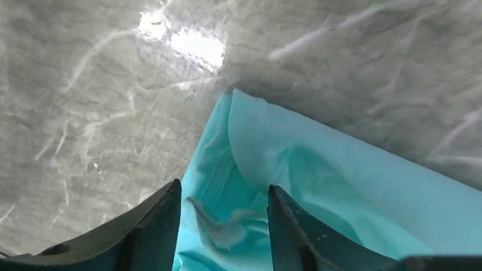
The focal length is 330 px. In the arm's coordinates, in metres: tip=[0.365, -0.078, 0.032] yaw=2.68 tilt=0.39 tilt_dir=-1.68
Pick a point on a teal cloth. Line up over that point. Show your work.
Teal cloth: at (395, 206)
Where the gripper would land: (228, 177)
Error right in the picture ≈ 0.077 m
Error up in the picture ≈ -0.006 m
Picture right, in the arm's axes = (cos(yaw), sin(yaw)) = (cos(2.68), sin(2.68)) = (-0.895, 0.445)
Picture up, in the arm's axes = (-sin(yaw), cos(yaw)) = (-0.445, -0.895)
Move = error right · picture right + error up · picture up = 0.077 · (-0.895, 0.445) + (-0.006) · (-0.445, -0.895) = (-0.066, 0.040) m
Target = tip + move = (0.365, -0.078) + (-0.066, 0.040) = (0.299, -0.038) m
Length of the move = √((-0.066)² + 0.040²) = 0.077 m
Lined up before moving (within 0.02 m)? 0.077 ≥ 0.02, so no
